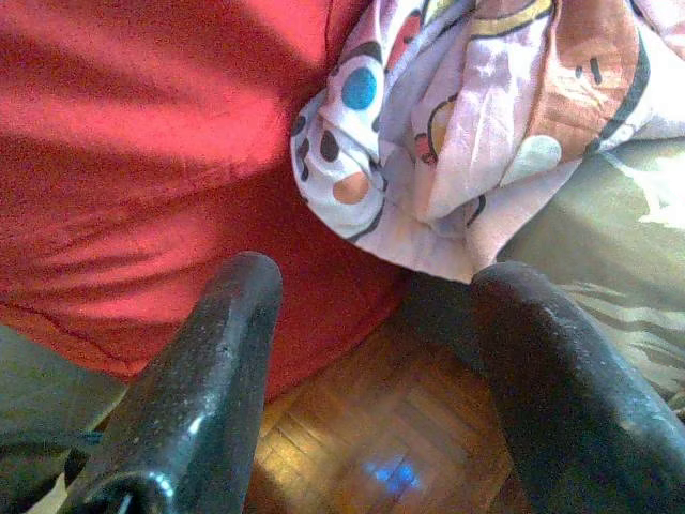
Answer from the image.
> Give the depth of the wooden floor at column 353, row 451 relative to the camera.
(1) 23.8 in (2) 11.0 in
1
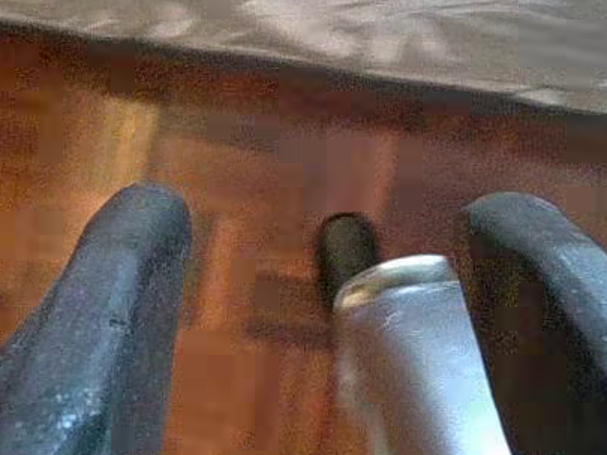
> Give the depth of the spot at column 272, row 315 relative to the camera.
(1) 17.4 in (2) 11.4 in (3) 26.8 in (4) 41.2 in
3
